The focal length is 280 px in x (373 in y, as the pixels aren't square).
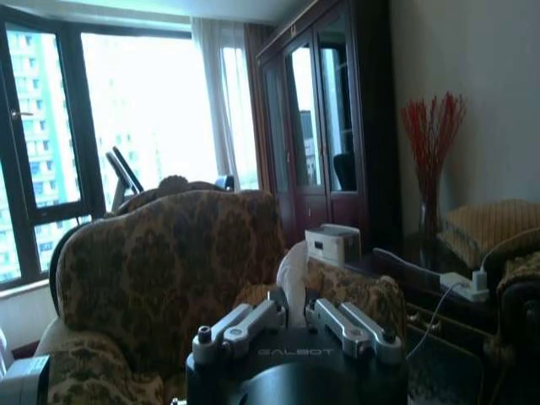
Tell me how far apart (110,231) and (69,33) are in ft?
8.437

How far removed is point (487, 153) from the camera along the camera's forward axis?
170.9cm

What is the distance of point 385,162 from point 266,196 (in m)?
1.203

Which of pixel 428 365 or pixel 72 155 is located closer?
pixel 428 365

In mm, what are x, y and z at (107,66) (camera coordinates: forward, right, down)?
(2860, -1748, -1101)

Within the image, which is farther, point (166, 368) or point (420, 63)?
point (420, 63)

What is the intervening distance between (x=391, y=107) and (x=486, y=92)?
24.70 inches

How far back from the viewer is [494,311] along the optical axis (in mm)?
1058

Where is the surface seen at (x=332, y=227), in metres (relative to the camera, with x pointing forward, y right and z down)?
(2.188, 0.473, 0.128)

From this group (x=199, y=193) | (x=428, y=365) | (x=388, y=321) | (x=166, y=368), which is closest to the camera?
(x=388, y=321)

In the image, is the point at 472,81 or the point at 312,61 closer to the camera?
the point at 472,81

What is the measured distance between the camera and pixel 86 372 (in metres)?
0.758

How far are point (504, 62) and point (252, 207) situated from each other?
159.6cm

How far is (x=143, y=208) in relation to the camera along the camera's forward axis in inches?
45.01

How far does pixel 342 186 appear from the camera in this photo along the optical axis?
2.316 m

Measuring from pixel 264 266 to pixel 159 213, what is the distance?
515 mm

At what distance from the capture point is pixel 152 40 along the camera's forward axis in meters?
3.053

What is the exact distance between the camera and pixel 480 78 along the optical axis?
1698 mm

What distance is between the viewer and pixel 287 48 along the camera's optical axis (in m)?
2.723

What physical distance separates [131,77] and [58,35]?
0.671 meters

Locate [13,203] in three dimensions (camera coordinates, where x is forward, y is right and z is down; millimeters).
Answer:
(2581, -2478, -13)

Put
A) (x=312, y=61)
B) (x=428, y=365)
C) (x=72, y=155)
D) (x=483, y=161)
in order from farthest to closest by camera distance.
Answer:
(x=72, y=155)
(x=312, y=61)
(x=483, y=161)
(x=428, y=365)

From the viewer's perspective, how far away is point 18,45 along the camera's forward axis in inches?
101.03
